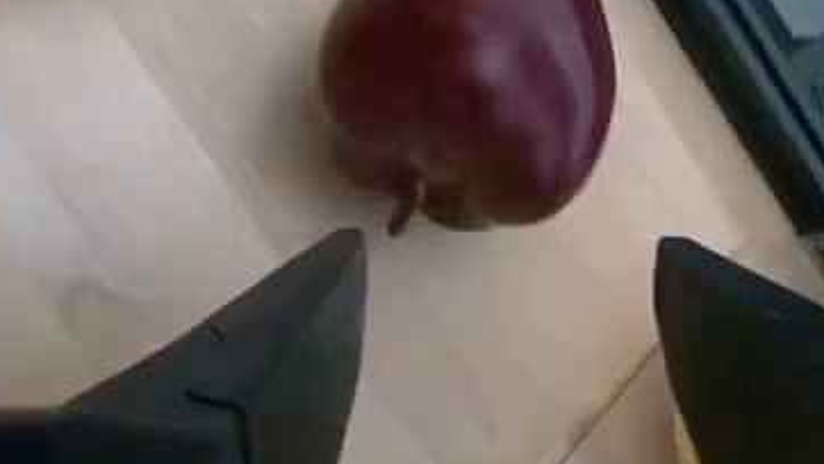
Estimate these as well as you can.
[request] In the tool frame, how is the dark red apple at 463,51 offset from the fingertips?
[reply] 0.9cm left, then 2.1cm up, then 4.1cm forward
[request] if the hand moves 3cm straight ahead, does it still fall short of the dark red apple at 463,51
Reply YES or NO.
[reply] YES
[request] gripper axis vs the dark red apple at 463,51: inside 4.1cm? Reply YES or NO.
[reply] YES
